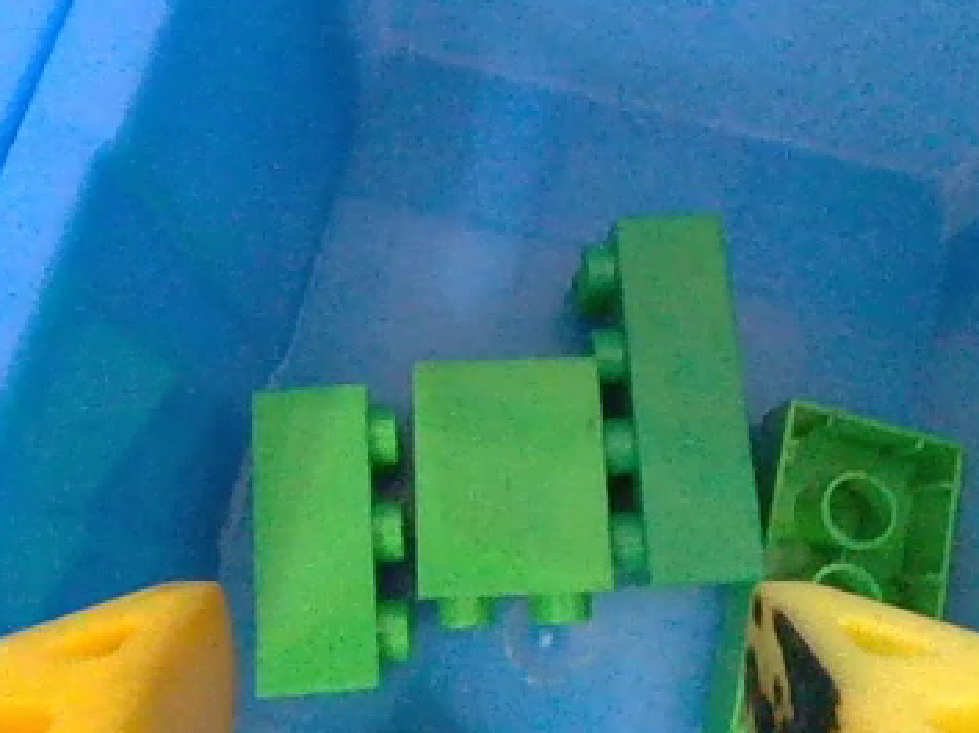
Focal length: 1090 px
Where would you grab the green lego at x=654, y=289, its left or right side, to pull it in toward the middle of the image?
left
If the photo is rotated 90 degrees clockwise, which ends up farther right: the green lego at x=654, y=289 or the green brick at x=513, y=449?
the green lego
